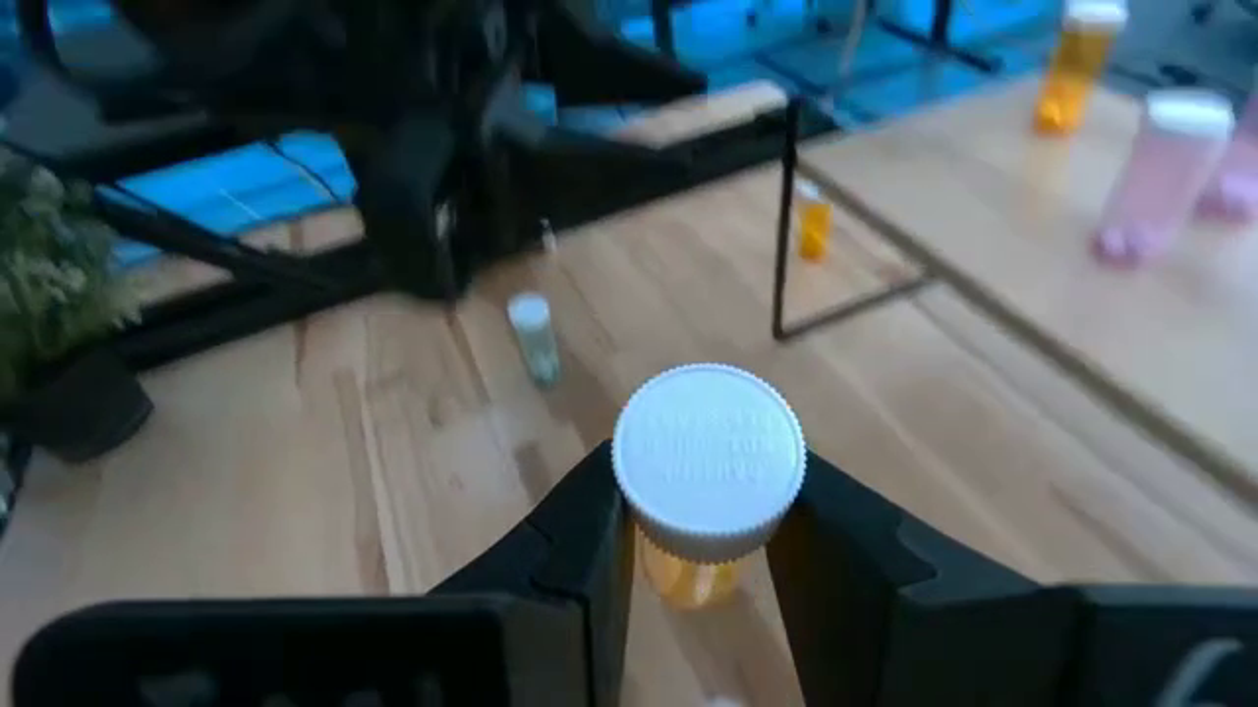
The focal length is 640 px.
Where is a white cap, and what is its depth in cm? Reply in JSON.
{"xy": [710, 458], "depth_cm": 8.6}
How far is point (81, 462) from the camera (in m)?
0.45
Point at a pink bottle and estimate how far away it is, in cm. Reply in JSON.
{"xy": [1186, 120], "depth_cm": 23.2}
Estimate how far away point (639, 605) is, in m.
0.34
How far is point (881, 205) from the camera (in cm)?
31.9
